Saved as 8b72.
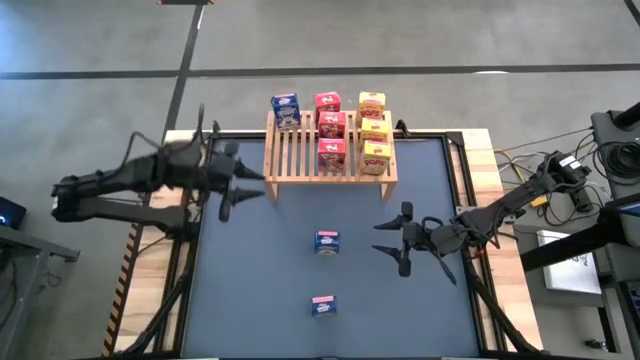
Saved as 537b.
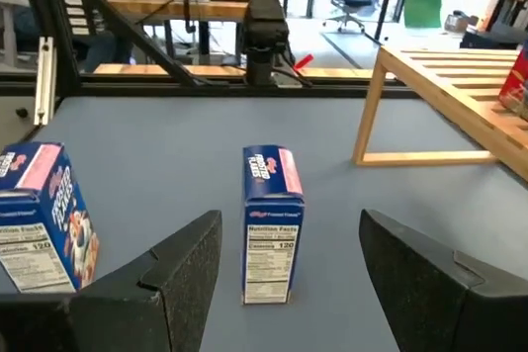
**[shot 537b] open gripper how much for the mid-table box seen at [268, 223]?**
Looks like 4.1 cm.

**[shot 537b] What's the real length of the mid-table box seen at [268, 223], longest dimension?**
Roughly 13.9 cm.

